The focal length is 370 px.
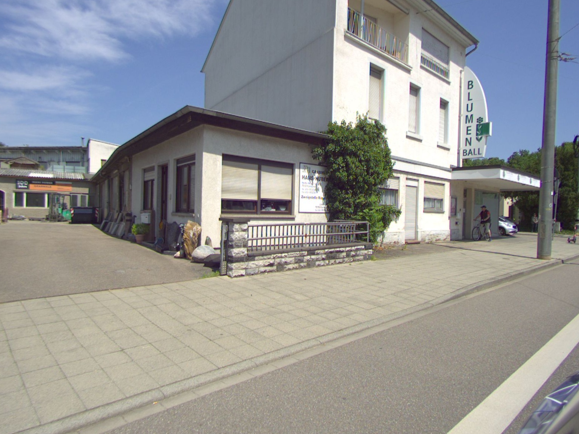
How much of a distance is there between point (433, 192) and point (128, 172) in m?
13.7

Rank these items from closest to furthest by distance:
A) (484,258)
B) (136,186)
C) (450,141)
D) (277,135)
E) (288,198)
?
(277,135), (288,198), (484,258), (136,186), (450,141)

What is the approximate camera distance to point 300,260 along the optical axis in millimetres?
8662

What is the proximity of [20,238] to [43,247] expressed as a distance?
3619 mm

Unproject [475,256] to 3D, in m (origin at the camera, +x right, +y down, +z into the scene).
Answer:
(6.21, 1.27, 13.01)

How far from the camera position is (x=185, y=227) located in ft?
29.0

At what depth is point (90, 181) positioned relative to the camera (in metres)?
31.3

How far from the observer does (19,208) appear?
28463 mm

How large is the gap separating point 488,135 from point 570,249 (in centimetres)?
597

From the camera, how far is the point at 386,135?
48.2ft

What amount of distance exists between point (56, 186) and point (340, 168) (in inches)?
1094

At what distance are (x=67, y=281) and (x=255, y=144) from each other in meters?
5.79

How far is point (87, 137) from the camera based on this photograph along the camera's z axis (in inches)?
1365

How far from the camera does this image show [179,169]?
10.6 m

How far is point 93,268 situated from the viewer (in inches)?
285

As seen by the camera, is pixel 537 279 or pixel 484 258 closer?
pixel 537 279

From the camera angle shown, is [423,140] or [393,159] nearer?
[393,159]

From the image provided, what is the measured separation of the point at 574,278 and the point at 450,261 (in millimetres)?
2776

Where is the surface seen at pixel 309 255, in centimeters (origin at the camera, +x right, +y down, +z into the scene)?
(45, 89, 885)

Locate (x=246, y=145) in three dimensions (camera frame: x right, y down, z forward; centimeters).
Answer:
(-117, -185, 984)

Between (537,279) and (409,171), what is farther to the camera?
(409,171)

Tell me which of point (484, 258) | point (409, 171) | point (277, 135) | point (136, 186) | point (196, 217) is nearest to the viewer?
point (196, 217)

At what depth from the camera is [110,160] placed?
676 inches
